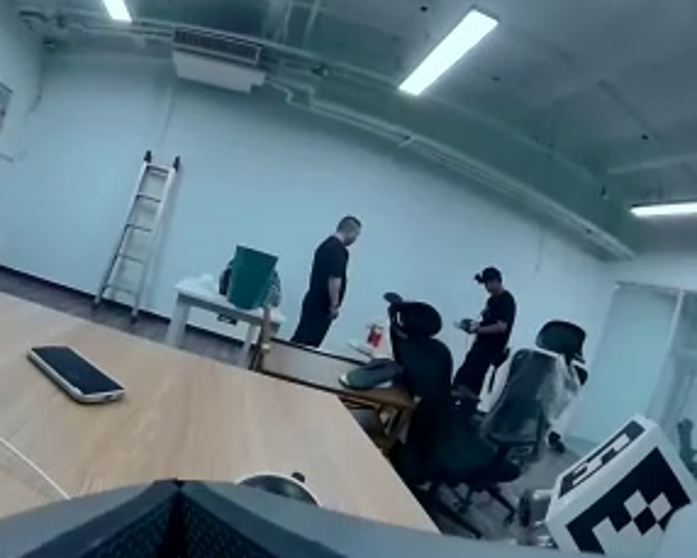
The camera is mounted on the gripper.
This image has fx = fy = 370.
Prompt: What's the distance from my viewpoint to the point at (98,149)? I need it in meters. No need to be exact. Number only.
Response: 3.42

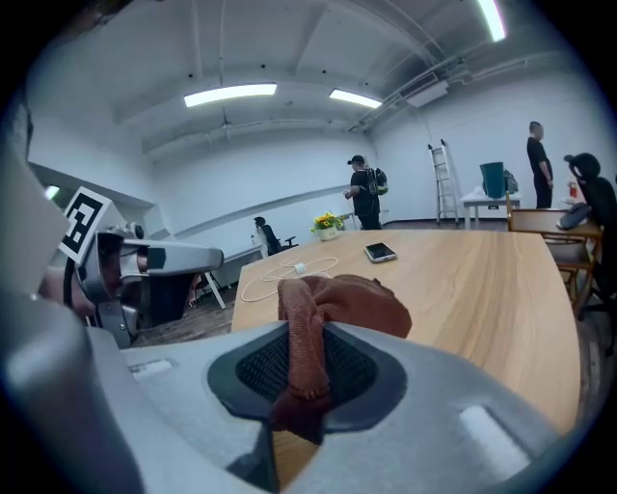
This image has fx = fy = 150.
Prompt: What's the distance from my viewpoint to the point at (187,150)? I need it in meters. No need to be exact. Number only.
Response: 2.09

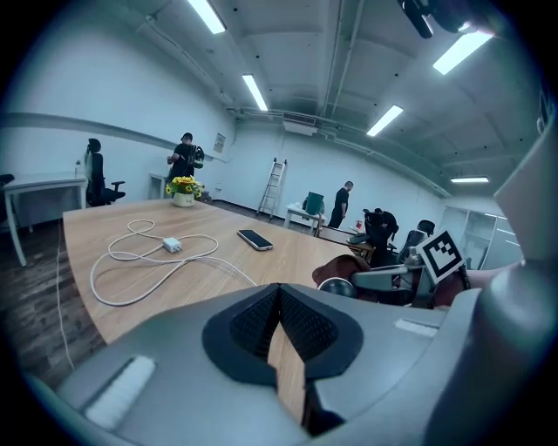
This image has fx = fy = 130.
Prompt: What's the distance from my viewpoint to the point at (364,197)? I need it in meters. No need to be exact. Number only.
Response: 3.63

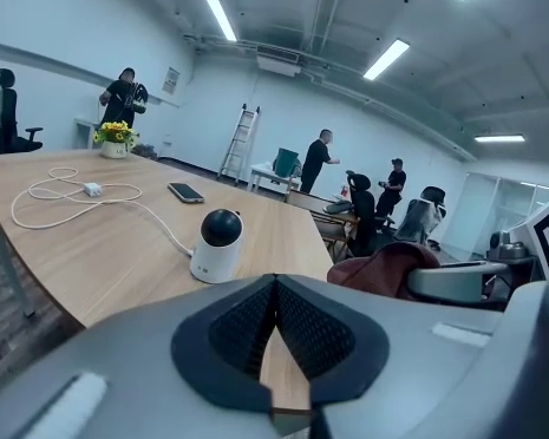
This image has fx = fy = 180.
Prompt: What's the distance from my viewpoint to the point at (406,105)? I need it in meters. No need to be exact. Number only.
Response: 3.16

